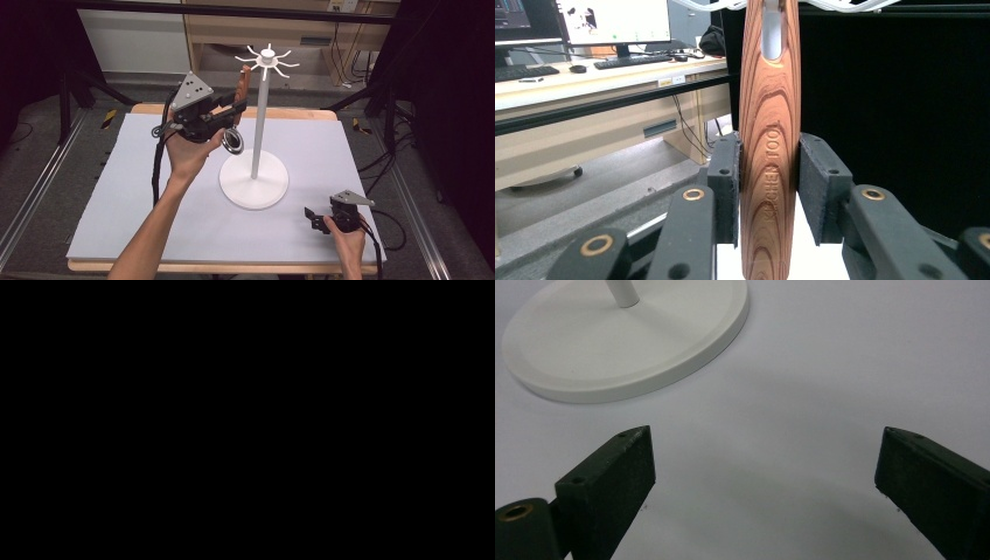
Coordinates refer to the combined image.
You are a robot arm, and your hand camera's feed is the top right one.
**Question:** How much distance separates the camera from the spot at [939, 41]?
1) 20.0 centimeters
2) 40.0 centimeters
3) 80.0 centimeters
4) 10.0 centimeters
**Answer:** 3

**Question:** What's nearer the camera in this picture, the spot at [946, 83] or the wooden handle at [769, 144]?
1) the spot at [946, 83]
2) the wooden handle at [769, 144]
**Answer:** 2

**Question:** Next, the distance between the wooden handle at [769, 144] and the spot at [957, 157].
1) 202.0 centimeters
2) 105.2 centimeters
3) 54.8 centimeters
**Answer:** 2

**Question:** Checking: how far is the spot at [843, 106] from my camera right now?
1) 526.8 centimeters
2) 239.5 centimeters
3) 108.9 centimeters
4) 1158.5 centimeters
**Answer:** 3

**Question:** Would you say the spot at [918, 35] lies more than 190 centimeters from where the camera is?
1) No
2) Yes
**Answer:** 1

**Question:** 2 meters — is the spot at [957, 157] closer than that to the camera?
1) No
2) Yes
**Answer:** 2

